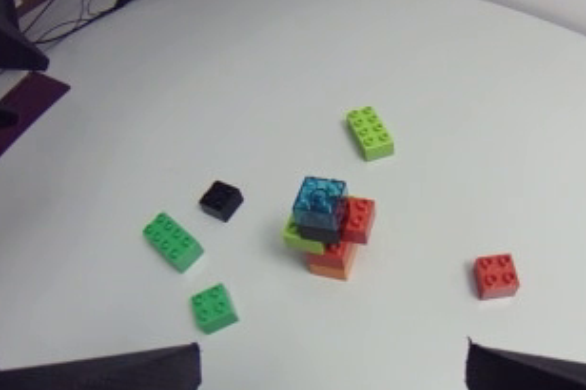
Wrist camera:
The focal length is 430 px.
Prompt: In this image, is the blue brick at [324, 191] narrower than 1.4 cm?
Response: no

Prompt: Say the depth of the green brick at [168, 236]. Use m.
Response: Its depth is about 0.397 m.

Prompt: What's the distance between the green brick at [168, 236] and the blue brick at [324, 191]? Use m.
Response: 0.183 m or so.

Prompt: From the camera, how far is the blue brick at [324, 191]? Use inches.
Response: The camera is 12.0 in from the blue brick at [324, 191].

